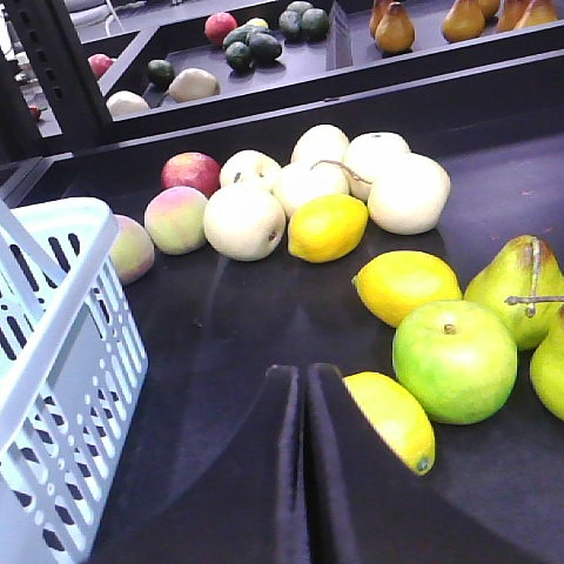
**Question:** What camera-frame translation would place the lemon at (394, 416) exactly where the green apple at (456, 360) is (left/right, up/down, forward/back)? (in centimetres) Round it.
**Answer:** right by 4 centimetres / up by 3 centimetres / forward by 1 centimetre

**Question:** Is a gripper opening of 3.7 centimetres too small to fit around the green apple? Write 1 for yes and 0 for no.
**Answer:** 1

